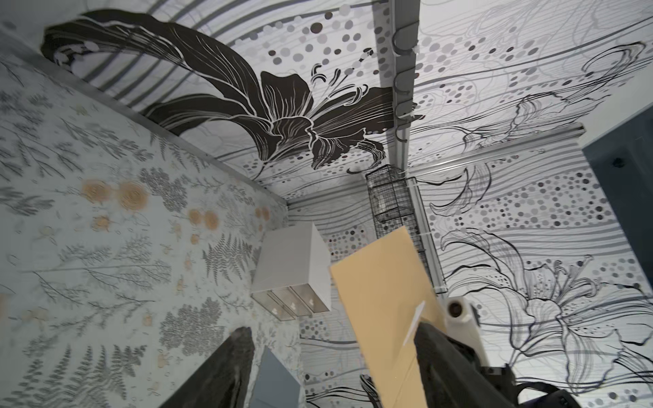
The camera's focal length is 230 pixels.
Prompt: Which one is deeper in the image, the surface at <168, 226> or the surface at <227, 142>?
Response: The more distant is the surface at <227, 142>.

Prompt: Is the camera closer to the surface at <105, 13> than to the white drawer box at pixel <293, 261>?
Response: Yes

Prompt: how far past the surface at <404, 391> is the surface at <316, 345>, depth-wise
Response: 56.9 centimetres more distance.

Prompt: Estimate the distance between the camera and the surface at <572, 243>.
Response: It's roughly 63.2 centimetres from the lens.

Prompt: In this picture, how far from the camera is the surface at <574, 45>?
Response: Maybe 40.0 centimetres.

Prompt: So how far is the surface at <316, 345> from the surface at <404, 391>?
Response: Around 64.7 centimetres, point to point.

